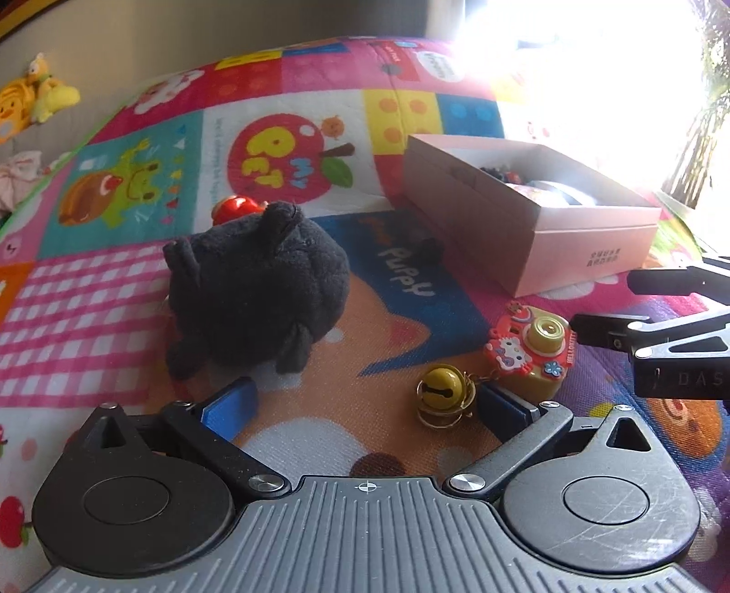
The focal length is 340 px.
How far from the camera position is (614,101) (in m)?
0.513

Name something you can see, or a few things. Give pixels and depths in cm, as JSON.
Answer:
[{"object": "yellow bell", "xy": [440, 388], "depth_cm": 14.1}]

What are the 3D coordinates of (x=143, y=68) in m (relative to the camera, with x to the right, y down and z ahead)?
(-0.759, -0.795, 0.781)

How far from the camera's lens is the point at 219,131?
339 mm

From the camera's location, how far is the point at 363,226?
0.293 m

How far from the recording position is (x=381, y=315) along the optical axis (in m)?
0.200

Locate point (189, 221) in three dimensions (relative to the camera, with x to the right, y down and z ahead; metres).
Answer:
(-0.172, -0.077, 0.296)

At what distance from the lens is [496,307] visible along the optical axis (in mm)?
206

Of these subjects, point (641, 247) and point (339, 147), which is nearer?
point (641, 247)

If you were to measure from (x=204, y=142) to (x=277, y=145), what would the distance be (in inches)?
3.52

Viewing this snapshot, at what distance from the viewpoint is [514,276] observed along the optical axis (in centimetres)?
21.0

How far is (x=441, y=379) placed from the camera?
0.464 ft

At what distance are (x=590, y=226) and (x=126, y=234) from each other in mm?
404

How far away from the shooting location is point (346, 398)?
15.2cm

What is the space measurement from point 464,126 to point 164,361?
0.422 meters

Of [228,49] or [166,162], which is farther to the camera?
[228,49]

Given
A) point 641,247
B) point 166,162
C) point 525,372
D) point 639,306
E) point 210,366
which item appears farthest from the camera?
point 166,162

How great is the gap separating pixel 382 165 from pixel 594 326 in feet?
0.963
